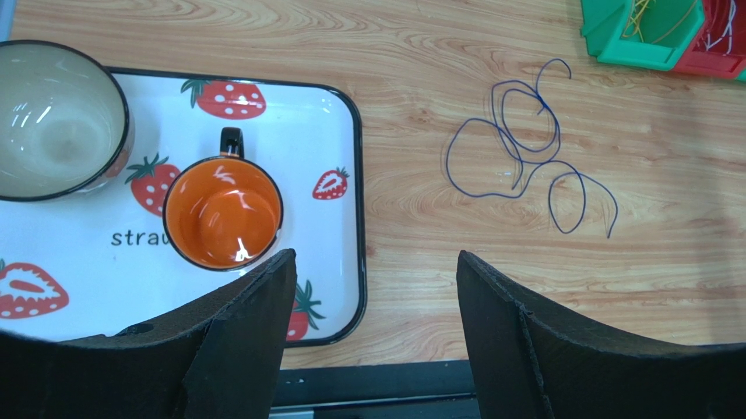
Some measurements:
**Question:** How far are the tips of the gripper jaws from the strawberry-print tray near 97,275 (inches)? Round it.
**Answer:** 12 inches

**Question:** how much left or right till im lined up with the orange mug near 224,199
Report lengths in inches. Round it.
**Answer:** Left 6 inches

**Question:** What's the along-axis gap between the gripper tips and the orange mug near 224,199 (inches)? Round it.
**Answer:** 6 inches

